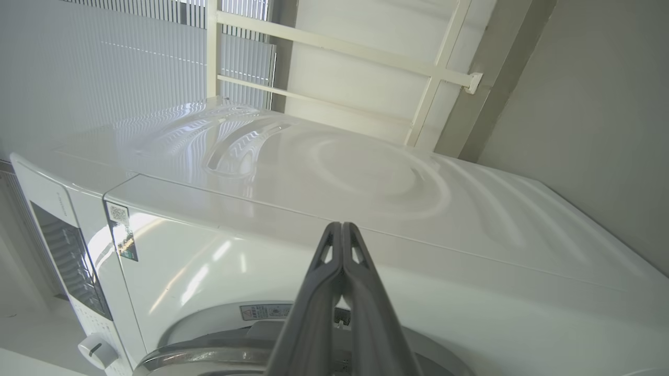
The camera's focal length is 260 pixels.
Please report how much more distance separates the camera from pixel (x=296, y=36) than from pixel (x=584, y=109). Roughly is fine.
285 millimetres
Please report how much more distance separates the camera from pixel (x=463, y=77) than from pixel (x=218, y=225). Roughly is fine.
634 millimetres
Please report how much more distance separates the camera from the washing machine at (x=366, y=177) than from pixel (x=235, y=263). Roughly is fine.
154 millimetres
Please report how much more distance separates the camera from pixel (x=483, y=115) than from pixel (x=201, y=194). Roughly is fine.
543 millimetres
